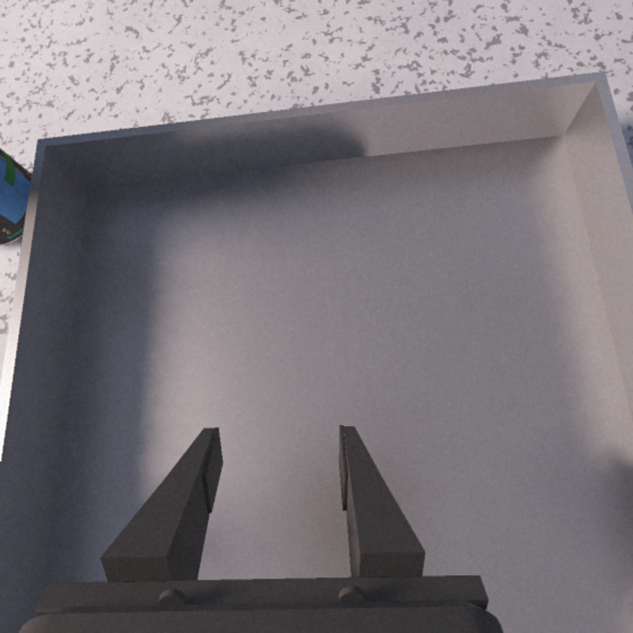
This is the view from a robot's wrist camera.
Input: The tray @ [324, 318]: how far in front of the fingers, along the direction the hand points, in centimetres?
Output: Approx. 11.1 centimetres.
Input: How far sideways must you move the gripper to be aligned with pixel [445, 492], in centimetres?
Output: 7.2 centimetres right.
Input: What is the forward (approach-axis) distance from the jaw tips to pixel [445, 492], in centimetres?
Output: Approx. 4.8 centimetres.
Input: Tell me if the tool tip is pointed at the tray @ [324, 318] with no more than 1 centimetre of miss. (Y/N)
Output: N.
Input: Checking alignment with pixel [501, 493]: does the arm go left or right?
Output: Right.
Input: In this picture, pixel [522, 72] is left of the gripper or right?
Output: Right.
